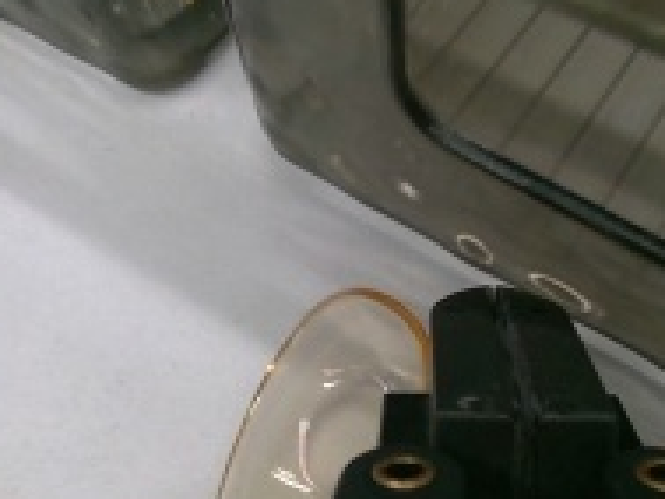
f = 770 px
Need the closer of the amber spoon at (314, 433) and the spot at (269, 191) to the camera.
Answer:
amber spoon at (314, 433)
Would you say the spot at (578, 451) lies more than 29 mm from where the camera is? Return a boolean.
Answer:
True
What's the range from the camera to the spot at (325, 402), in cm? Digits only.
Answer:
12.0
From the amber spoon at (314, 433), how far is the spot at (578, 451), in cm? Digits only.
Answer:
5.3
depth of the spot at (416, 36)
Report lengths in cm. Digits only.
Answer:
9.0
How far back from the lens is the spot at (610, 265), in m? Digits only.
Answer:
0.101
